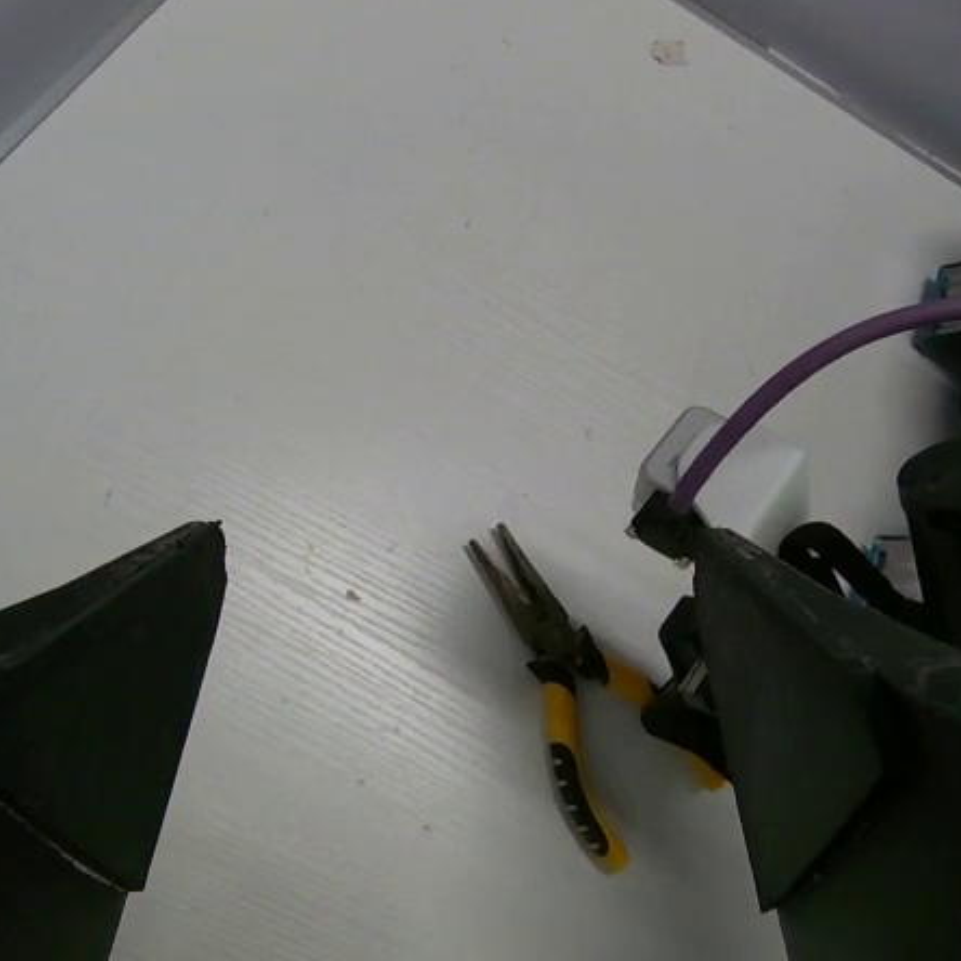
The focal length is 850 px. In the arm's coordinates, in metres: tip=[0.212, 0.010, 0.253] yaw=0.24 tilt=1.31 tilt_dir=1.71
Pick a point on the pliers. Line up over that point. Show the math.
Pliers: at (568, 652)
Going straight down, the gripper lands at: (282, 702)
Offset right in the image ~ 0.127 m
Offset up in the image ~ 0.026 m
Image right, in the arm's axes = (cos(yaw), sin(yaw)) = (cos(0.24), sin(0.24)) = (0.971, 0.238)
Image up, in the arm's axes = (-sin(yaw), cos(yaw)) = (-0.238, 0.971)
Move = offset right * image right + offset up * image up = 0.127 * (0.971, 0.238) + 0.026 * (-0.238, 0.971) = (0.117, 0.055) m
Goal = tip + move = (0.212, 0.010) + (0.117, 0.055) = (0.329, 0.065) m
Length of the move = sqrt(0.117**2 + 0.055**2) = 0.129 m
Already lined up (within 0.02 m)? 0.129 >= 0.02, so no
